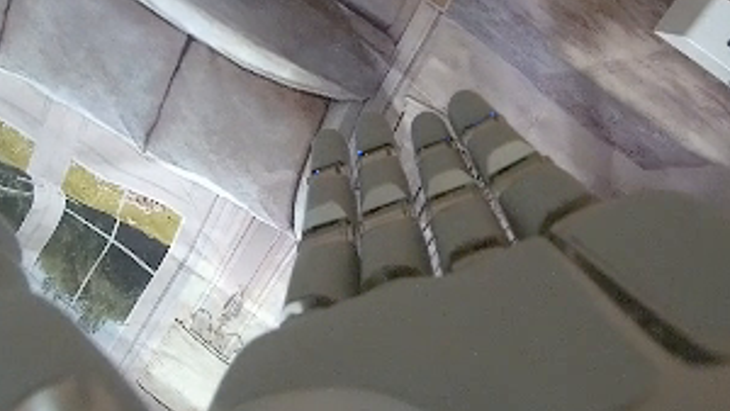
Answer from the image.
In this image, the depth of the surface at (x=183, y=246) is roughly six hundred ninety-six millimetres.
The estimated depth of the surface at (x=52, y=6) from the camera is five hundred forty-four millimetres.
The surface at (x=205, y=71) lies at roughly five hundred sixty millimetres from the camera.
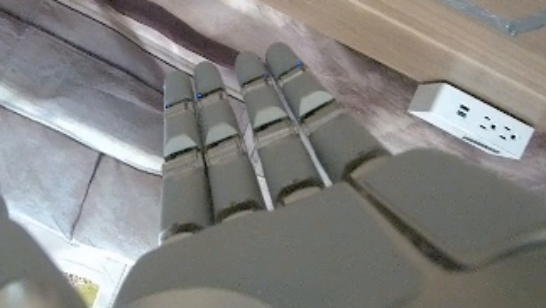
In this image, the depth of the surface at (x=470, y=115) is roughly five hundred sixty-three millimetres.
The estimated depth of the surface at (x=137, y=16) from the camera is five hundred fifty-five millimetres.
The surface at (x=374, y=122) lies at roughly six hundred twenty-seven millimetres from the camera.
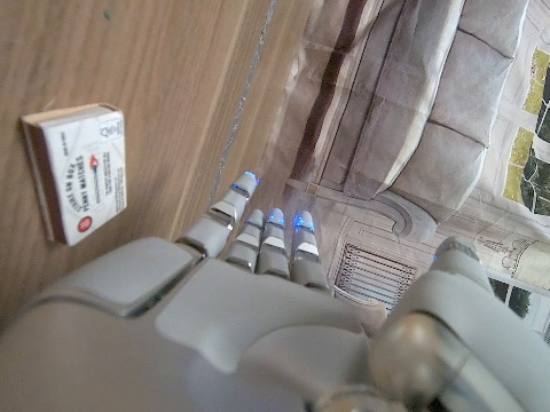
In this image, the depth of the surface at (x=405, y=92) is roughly five hundred two millimetres.
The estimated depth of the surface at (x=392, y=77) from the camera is five hundred ten millimetres.
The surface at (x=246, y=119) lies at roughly three hundred sixty-nine millimetres from the camera.
